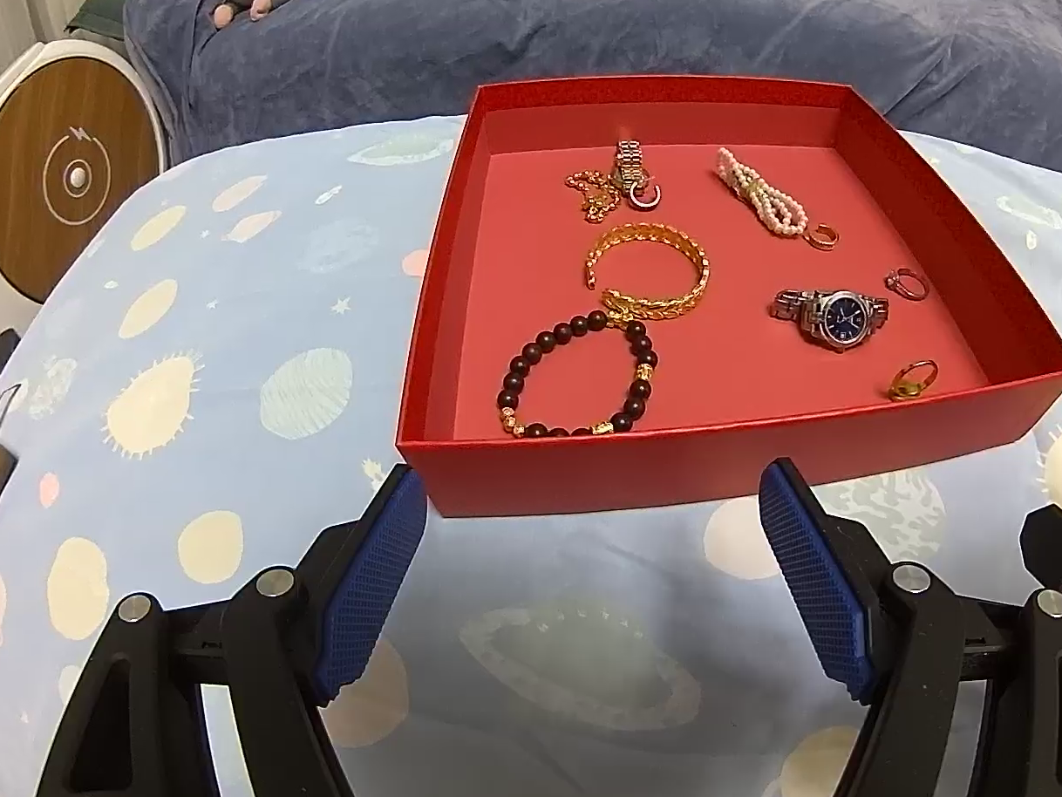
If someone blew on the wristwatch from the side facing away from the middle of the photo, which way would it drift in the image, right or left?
Left.
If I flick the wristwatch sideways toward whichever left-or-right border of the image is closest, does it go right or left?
Right.
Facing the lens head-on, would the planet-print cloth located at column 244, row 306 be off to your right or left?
Right.
